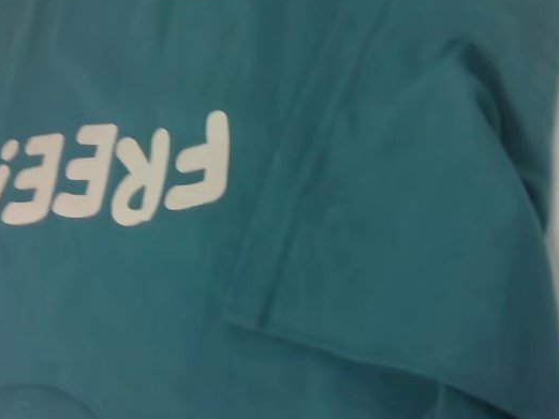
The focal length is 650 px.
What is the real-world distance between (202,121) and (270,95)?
4.0cm

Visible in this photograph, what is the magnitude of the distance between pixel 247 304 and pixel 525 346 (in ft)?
0.37

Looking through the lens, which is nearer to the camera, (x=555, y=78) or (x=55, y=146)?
(x=555, y=78)

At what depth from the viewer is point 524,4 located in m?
0.25

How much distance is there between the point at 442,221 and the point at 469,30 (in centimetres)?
7.9

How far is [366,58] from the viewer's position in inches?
11.07

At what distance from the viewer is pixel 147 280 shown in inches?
12.12

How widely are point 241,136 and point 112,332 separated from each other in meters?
0.11

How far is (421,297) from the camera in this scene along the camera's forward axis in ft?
0.76

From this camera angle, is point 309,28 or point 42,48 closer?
point 309,28

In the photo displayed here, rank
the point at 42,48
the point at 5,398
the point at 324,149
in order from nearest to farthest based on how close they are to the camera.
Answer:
the point at 324,149
the point at 5,398
the point at 42,48

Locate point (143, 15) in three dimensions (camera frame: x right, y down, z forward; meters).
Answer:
(-0.078, -0.111, 0.372)

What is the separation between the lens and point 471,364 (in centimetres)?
21.5

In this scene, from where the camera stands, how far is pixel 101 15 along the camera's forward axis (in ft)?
1.29

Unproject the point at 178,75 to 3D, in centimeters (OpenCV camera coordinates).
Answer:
(-5.3, -7.1, 34.1)

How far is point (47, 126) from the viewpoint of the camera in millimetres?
385

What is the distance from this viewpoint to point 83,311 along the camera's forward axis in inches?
12.70

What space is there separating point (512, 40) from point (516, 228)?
7.6cm

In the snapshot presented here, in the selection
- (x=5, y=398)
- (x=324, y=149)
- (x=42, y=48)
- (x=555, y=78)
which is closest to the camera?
(x=555, y=78)

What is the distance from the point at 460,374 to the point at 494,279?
34mm

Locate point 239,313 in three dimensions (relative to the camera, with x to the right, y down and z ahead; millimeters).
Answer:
(-17, 44, 275)

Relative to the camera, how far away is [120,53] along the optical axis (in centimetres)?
37.2
